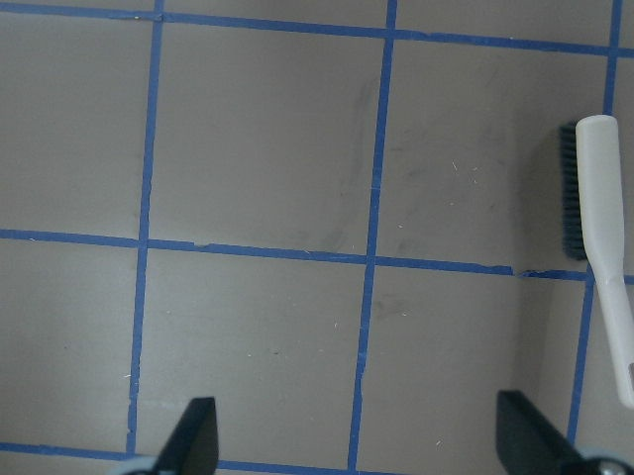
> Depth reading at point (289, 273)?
roughly 19.3 in
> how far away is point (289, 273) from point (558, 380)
roughly 12.3 in
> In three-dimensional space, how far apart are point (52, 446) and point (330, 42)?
roughly 20.9 in
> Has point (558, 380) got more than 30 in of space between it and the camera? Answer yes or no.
no
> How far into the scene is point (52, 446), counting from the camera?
roughly 19.8 in
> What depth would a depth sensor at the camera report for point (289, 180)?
roughly 19.0 in
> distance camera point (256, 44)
roughly 18.7 in
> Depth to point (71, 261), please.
roughly 19.3 in
